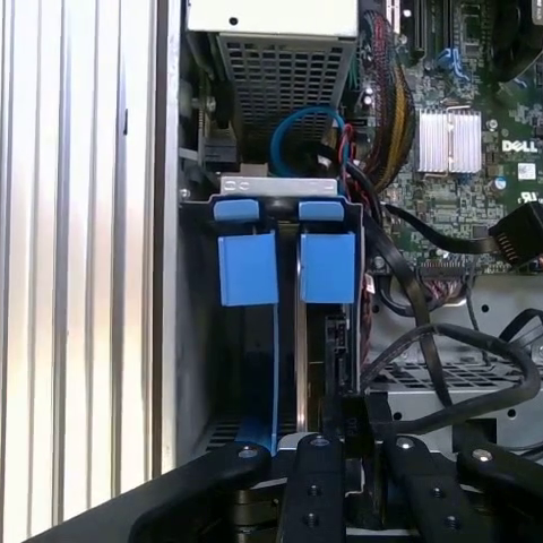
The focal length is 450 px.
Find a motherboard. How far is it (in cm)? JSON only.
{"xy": [537, 146], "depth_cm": 31.7}
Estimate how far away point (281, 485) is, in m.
0.104
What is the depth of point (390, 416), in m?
0.138
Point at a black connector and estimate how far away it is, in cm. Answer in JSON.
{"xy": [527, 232], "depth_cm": 12.0}
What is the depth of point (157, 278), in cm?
15.4
